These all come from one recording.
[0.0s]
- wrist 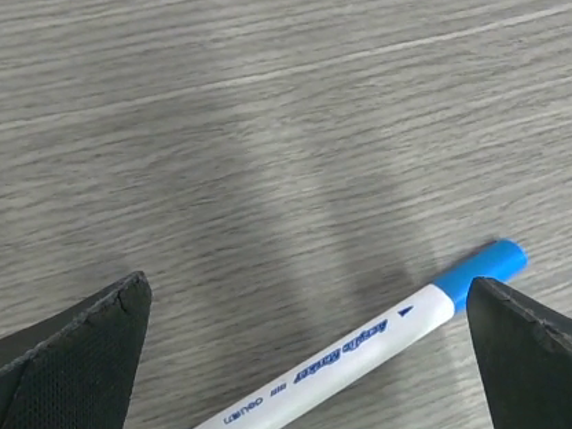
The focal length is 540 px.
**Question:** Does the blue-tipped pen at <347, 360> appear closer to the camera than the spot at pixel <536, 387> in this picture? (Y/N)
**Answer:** N

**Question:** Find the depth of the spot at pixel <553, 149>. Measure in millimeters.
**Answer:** Roughly 183 millimeters.

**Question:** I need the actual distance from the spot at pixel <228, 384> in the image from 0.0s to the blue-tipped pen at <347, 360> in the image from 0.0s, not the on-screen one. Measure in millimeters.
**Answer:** They're about 36 millimeters apart.

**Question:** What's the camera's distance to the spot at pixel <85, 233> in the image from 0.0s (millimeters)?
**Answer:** 163 millimeters or so.

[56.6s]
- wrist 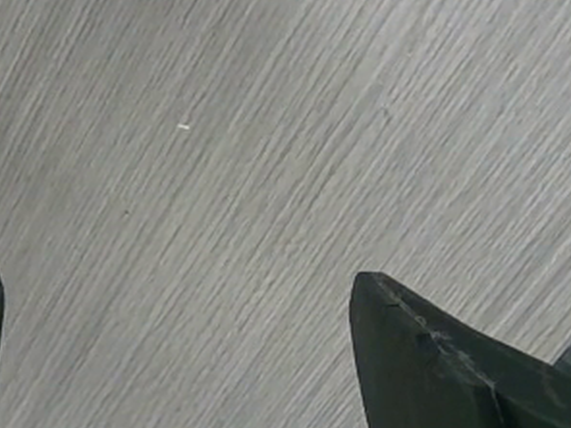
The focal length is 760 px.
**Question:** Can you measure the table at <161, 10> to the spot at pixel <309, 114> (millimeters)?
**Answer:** Roughly 63 millimeters in a straight line.

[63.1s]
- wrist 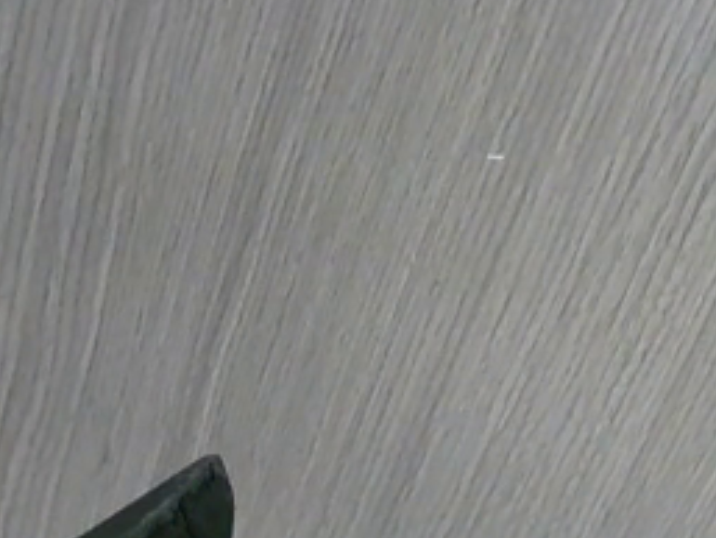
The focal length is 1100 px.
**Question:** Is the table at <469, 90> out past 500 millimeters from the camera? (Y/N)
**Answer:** N

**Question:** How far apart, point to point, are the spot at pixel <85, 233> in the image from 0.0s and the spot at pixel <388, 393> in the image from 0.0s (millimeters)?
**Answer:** Best guess: 104 millimeters.

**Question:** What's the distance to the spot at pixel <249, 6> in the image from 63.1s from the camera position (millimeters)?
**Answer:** Around 281 millimeters.

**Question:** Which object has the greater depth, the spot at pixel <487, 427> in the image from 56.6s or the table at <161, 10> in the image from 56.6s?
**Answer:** It would be the table at <161, 10> in the image from 56.6s.

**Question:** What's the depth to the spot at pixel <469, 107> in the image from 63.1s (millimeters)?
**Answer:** It's 281 millimeters away.

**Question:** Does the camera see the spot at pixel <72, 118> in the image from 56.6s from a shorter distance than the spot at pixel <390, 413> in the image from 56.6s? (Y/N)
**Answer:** N

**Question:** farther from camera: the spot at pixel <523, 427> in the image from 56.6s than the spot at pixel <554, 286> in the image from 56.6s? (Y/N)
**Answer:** N

